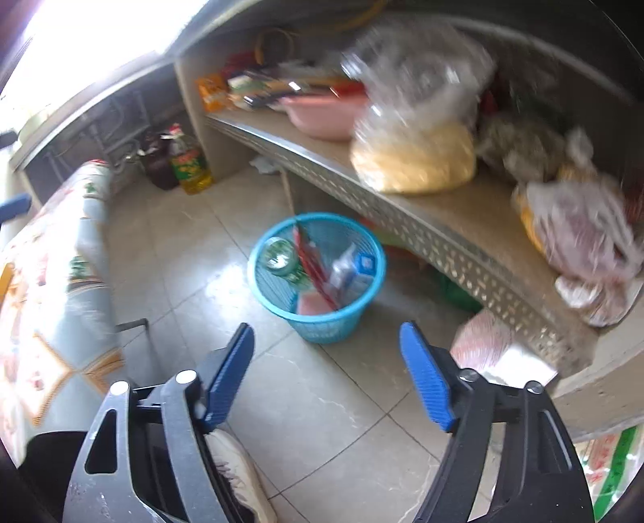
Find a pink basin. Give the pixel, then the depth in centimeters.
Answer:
(322,115), 37.3 centimeters

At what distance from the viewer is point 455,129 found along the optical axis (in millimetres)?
274

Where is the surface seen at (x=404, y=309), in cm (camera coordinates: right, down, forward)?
(19.2, 11.4, 59.8)

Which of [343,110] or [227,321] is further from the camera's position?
[227,321]

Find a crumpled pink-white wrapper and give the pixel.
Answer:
[486, 341]

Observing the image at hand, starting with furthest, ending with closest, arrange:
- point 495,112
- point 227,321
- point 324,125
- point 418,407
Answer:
point 227,321, point 418,407, point 324,125, point 495,112

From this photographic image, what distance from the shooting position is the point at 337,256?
57.0cm

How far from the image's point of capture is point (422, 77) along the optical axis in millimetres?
196

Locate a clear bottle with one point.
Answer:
[280,255]

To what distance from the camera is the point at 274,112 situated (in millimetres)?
592

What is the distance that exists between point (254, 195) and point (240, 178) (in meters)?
0.20

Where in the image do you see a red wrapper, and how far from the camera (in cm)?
(312, 266), 44.1 cm

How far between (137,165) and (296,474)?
1677 millimetres

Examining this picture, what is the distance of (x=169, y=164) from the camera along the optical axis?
934mm

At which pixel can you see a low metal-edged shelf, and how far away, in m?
(423, 233), 0.296 m

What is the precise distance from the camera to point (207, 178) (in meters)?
1.02

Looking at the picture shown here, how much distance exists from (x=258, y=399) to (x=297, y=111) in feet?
1.98

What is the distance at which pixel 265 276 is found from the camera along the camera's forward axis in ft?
1.53

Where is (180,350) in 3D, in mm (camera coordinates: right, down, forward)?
(-403, 234, 557)

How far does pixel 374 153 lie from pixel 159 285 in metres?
0.78

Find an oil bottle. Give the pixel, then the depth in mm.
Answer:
(189,165), 909 mm

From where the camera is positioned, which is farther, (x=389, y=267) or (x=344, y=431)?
(x=389, y=267)

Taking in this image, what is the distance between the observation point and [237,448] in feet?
1.24
